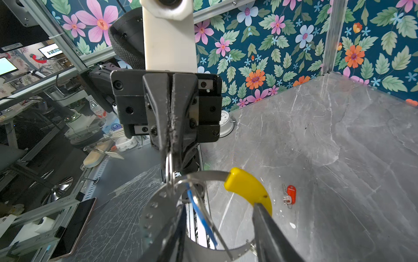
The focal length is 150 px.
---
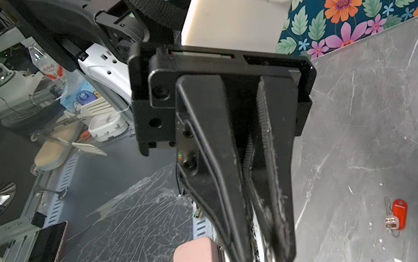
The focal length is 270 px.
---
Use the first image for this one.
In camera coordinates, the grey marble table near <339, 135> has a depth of 468 mm.
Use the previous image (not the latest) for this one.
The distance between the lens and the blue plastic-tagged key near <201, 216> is 79 mm.
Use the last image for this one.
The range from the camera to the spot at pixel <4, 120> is 1250 mm.
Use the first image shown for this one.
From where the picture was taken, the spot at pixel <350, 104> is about 545 mm away.
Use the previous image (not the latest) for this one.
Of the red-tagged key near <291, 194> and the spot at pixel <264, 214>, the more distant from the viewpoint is the red-tagged key near <291, 194>.
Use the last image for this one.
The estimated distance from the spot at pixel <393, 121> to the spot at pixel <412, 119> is 34 mm.
